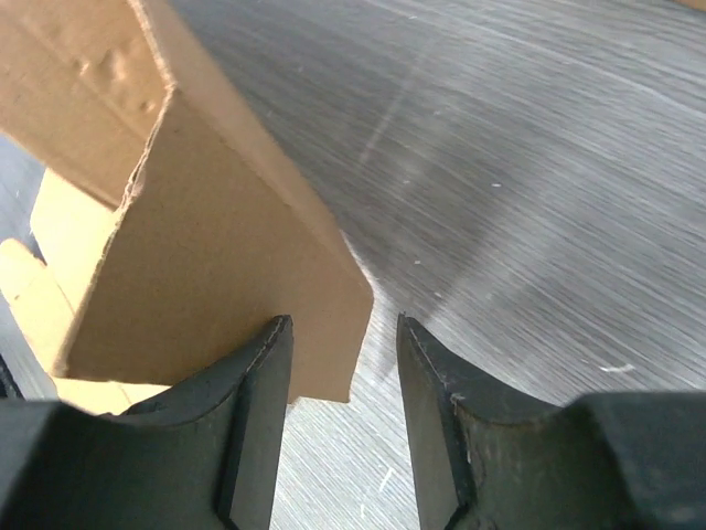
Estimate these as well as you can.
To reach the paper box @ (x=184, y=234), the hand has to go left.
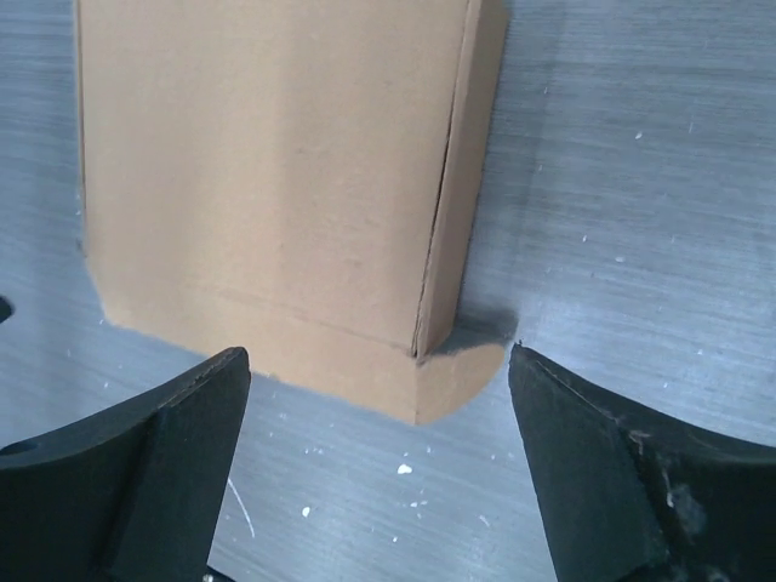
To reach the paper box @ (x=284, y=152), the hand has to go left.
